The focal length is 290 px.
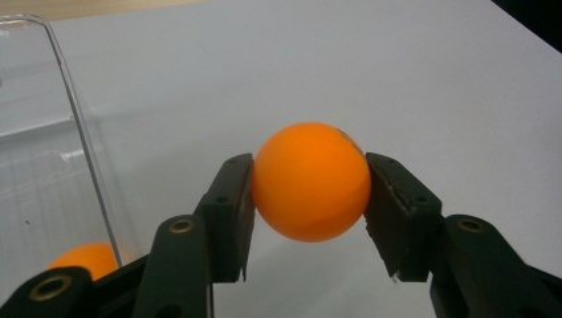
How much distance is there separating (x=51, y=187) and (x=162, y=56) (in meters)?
0.135

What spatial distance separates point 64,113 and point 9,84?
0.046 meters

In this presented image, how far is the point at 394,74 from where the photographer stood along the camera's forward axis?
30.2 cm

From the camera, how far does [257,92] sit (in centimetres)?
25.2

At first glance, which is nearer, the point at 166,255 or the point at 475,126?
the point at 166,255

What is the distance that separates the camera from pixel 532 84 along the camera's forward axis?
34.6 centimetres

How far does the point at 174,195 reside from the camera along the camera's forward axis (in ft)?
0.626

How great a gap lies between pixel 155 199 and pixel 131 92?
3.70 inches

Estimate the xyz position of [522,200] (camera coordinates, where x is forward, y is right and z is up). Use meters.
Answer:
(0.250, 0.212, -0.037)

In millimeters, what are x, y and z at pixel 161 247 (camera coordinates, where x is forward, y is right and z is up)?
(62, -26, -19)

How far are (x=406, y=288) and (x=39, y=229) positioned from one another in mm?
229

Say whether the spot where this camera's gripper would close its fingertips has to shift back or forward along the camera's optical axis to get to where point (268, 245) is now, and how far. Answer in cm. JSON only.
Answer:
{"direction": "forward", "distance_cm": 7.3}

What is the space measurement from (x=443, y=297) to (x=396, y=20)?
0.374 m

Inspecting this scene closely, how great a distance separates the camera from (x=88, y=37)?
0.796 feet

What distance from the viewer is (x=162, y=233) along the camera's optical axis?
6.6 cm

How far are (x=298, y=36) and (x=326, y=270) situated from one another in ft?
0.767

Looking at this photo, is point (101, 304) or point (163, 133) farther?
point (163, 133)

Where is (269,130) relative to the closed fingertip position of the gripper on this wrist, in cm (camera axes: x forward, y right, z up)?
(12.0, -1.9, 3.1)

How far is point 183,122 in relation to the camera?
221mm

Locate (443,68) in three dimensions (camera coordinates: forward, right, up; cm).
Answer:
(32.6, 18.5, 10.4)

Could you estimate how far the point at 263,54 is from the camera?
277mm

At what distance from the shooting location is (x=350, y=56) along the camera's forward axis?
30.3cm

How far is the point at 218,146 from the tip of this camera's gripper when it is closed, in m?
0.119

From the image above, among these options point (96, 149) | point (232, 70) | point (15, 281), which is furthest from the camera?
point (232, 70)

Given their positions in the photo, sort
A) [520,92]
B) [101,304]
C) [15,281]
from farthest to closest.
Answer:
[520,92] > [15,281] > [101,304]

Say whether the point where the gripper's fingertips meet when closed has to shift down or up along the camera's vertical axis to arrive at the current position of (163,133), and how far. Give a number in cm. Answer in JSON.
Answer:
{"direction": "up", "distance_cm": 2.7}

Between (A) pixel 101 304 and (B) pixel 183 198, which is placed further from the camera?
(B) pixel 183 198
